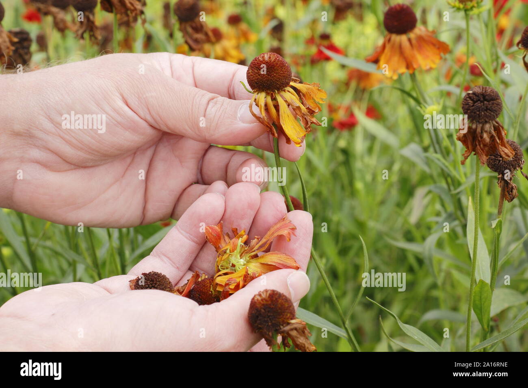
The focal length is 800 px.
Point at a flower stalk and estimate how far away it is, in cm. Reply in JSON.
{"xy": [316, 256], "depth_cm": 40.7}
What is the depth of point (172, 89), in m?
0.459
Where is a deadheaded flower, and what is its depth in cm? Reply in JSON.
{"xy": [246, 255], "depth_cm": 43.5}
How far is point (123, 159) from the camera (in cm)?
51.9
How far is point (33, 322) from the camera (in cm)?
40.2
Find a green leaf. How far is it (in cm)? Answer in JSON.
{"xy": [480, 248], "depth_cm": 43.5}
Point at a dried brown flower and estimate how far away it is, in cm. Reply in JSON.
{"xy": [483, 125], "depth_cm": 38.8}
